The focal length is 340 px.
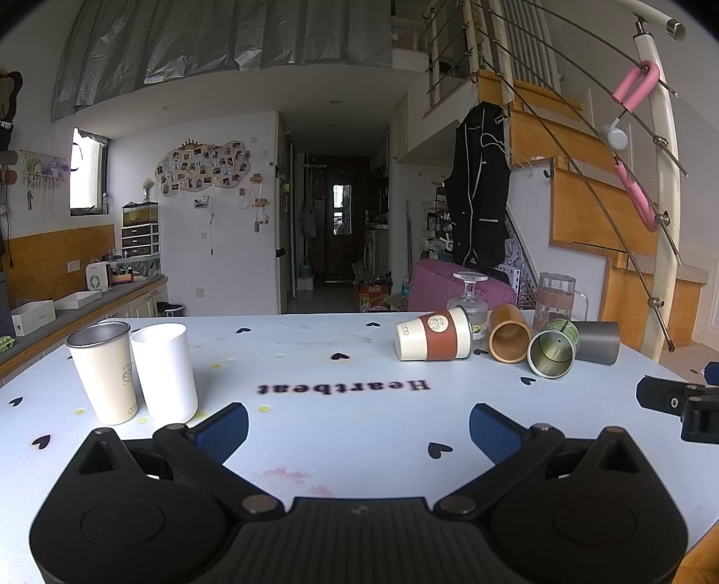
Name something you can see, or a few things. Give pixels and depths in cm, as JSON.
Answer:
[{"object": "pale blue counter", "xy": [360, 431], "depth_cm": 31.3}, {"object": "brown sleeve", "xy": [434, 335], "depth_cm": 44.1}, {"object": "metal-rimmed beige cup", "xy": [104, 373], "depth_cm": 26.1}, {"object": "white cup", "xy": [165, 373], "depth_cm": 27.8}]

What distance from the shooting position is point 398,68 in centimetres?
153.4

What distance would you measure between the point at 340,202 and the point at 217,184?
7.162 ft

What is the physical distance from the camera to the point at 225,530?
51 millimetres

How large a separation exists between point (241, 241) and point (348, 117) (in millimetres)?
1454

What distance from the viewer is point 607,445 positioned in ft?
0.230

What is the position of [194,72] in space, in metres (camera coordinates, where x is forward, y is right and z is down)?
(1.339, -0.942, -1.478)

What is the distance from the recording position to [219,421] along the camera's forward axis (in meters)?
0.104

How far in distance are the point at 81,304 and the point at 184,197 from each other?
4.393ft

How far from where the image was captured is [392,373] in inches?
17.20

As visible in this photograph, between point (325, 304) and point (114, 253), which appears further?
point (325, 304)

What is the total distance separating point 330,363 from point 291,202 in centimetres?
337.2

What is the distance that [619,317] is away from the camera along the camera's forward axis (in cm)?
58.9

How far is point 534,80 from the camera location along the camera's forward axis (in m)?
1.151

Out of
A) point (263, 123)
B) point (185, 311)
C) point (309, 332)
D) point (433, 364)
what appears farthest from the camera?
point (185, 311)

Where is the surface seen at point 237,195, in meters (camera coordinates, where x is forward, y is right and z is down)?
(2.502, -0.993, -1.093)

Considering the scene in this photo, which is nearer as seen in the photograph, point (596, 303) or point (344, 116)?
point (596, 303)

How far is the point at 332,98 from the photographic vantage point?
206.4 centimetres
